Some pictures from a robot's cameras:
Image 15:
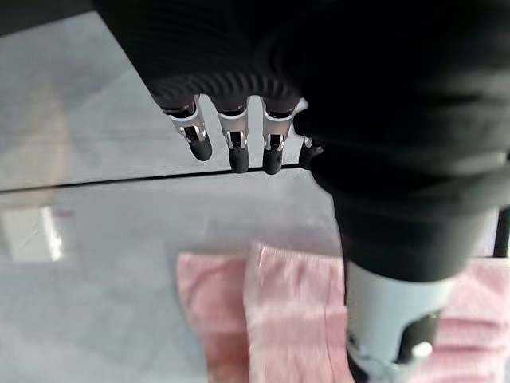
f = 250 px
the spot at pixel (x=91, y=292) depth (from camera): 14.4 inches
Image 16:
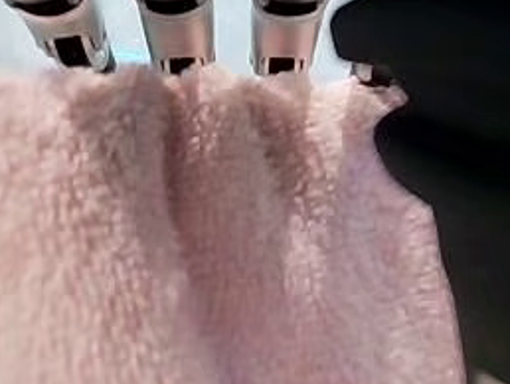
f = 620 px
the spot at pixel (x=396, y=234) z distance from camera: 5.7 inches
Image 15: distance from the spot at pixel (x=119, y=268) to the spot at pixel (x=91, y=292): 2.4 inches
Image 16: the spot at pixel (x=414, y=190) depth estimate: 2.8 inches
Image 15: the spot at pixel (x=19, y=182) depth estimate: 13.7 inches
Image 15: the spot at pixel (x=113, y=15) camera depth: 2.5 inches
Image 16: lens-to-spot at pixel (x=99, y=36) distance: 5.4 inches
